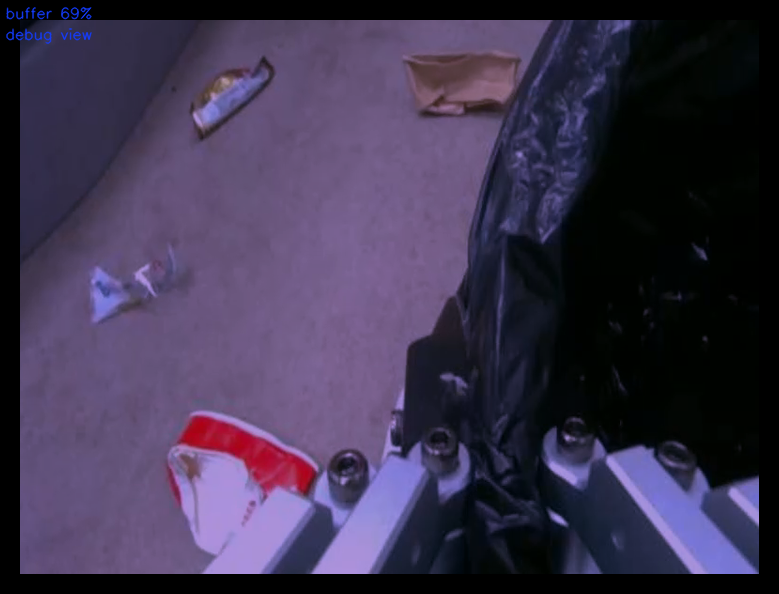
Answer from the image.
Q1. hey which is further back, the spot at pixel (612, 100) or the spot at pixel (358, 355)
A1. the spot at pixel (358, 355)

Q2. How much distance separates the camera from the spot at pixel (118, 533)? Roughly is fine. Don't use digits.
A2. twenty inches

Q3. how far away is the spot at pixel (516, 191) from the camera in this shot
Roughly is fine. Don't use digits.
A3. five inches

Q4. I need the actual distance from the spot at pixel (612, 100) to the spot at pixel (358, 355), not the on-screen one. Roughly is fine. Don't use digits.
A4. twenty inches

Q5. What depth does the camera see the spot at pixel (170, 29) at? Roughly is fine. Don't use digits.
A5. forty-two inches

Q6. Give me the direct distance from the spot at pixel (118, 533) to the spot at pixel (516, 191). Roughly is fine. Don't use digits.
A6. twenty-two inches

